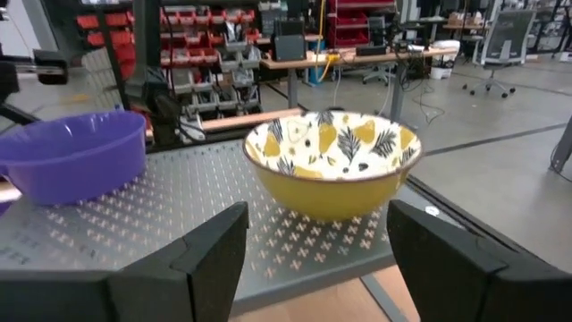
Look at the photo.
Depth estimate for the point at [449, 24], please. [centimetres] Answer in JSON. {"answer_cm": 514.4}
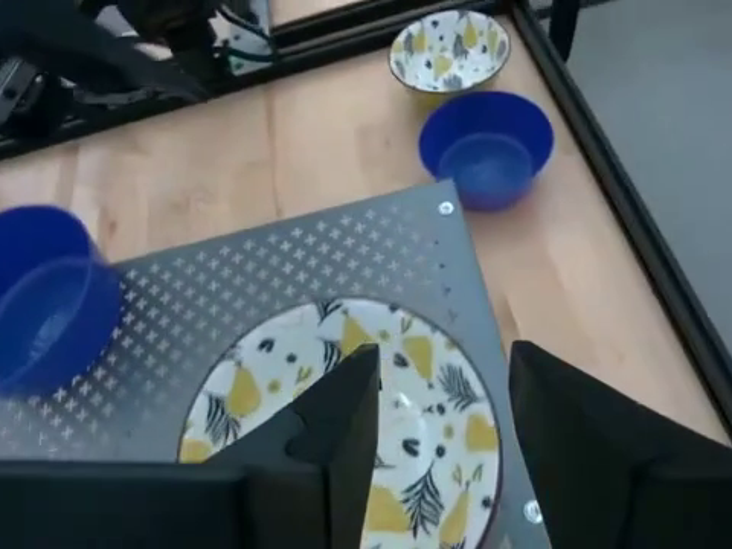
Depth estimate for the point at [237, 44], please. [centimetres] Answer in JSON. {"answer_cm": 60.2}
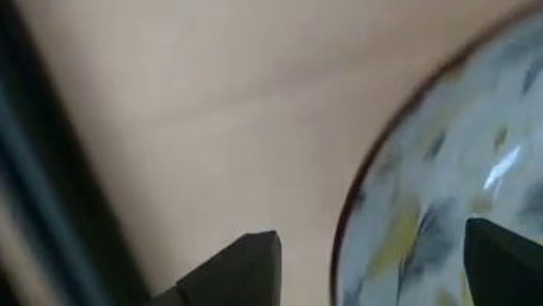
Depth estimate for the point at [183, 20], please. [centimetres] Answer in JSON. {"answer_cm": 12.9}
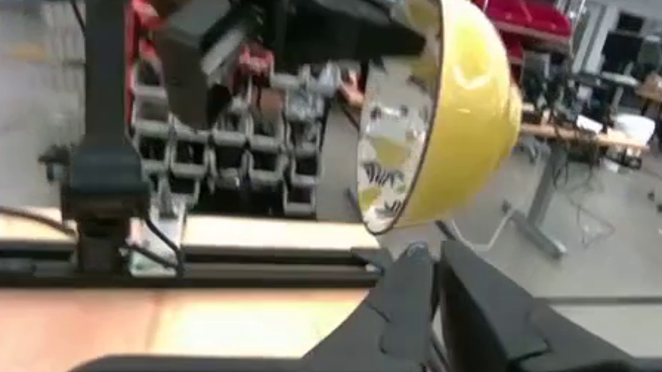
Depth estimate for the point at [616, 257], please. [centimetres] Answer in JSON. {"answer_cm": 286.1}
